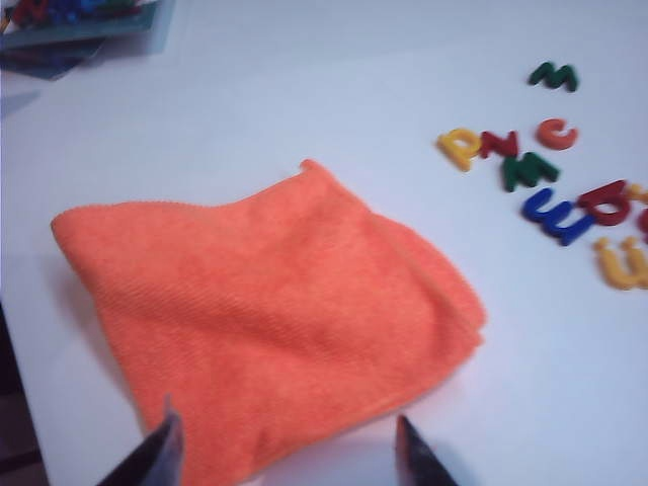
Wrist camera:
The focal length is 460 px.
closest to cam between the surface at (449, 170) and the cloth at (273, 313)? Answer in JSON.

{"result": "cloth at (273, 313)"}

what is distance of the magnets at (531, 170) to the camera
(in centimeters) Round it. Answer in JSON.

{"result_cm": 28}

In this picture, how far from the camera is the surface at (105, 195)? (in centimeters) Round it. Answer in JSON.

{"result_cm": 30}

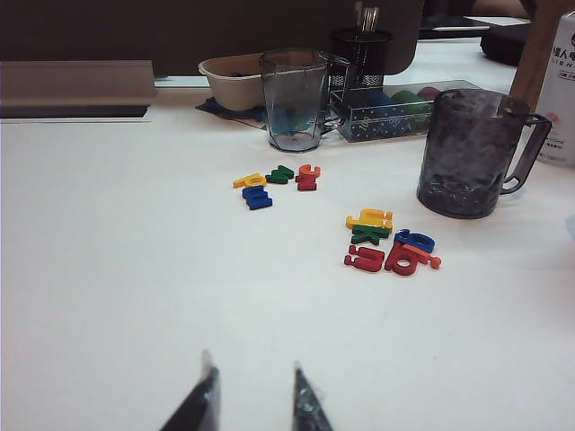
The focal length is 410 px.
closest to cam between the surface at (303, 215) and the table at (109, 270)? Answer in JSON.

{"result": "table at (109, 270)"}

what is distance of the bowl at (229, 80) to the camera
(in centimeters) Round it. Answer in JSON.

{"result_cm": 52}

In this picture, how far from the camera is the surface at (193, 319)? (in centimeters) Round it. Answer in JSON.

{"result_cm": 28}

